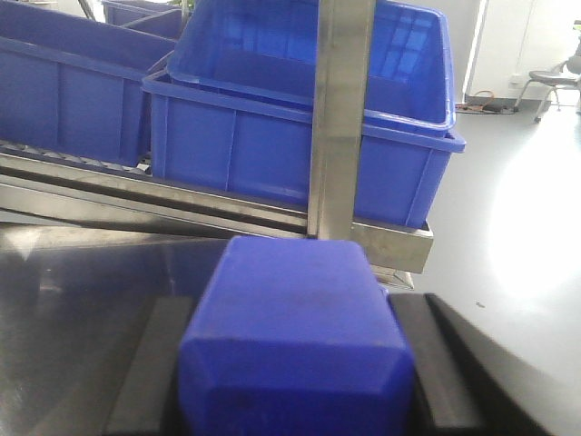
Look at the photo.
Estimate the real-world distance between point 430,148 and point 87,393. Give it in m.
Estimated: 0.605 m.
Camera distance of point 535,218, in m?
Estimated at 2.285 m.
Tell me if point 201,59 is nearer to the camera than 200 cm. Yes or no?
Yes
